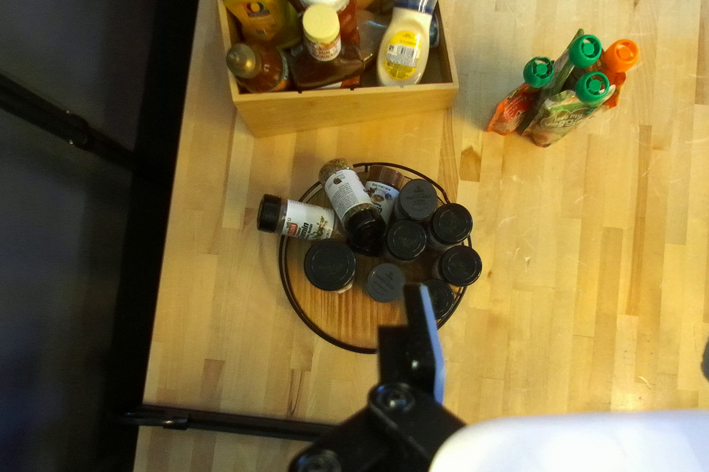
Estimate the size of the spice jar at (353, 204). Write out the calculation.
True span ≈ 13.1 cm
Endpoints: (332, 160), (377, 255)
Apparent span = √((377 − 332)² + (255 − 160)²) = 105 px
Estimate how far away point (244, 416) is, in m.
0.665
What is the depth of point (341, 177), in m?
0.601
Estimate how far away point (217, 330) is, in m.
0.677
